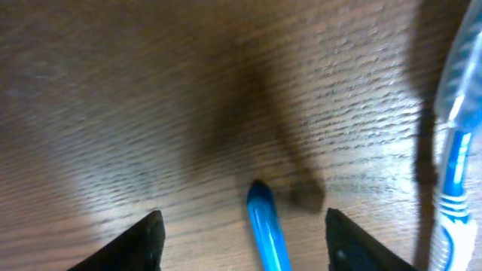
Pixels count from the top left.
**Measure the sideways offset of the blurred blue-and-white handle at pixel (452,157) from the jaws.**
The lateral move that lines the hand up with the blurred blue-and-white handle at pixel (452,157) is 6.9 centimeters right.

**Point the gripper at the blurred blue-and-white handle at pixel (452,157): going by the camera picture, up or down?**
Going by the hand-eye camera, the hand must shift toward the blurred blue-and-white handle at pixel (452,157) up.

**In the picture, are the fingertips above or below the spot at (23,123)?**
In the picture, the fingertips are below the spot at (23,123).

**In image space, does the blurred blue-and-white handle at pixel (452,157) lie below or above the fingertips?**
In the picture, the blurred blue-and-white handle at pixel (452,157) is above the fingertips.

